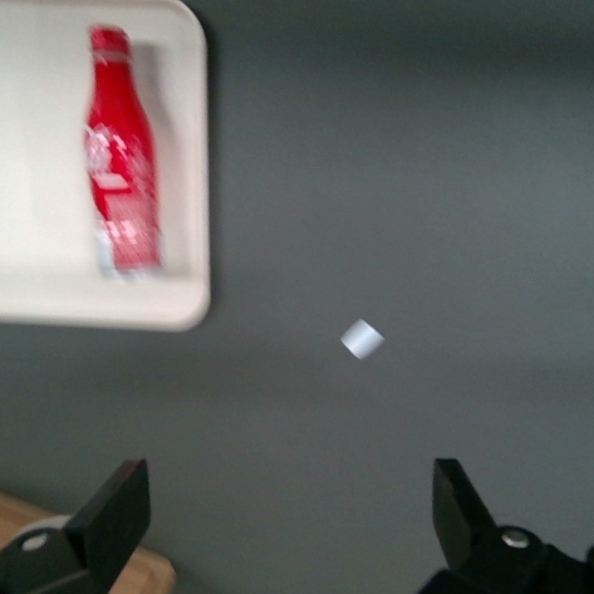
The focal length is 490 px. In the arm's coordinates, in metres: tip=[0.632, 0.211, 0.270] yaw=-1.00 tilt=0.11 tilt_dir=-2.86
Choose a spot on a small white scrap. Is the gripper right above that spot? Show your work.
Small white scrap: at (359, 338)
Spot straight below the gripper: (315, 288)
Offset right in the image ≈ 0.038 m
Offset up in the image ≈ -0.046 m
Image right, in the arm's axes = (cos(yaw), sin(yaw)) = (cos(-1.00), sin(-1.00)) = (0.540, -0.841)
Image up, in the arm's axes = (-sin(yaw), cos(yaw)) = (0.841, 0.540)
Move = offset right × image right + offset up × image up = 0.038 × (0.540, -0.841) + (-0.046) × (0.841, 0.540) = (-0.018, -0.057) m
New position = tip + move = (0.632, 0.211) + (-0.018, -0.057) = (0.614, 0.154) m
Distance to move = √((-0.018)² + (-0.057)²) = 0.060 m
Lined up (within 0.02 m)? 0.060 ≥ 0.02, so no
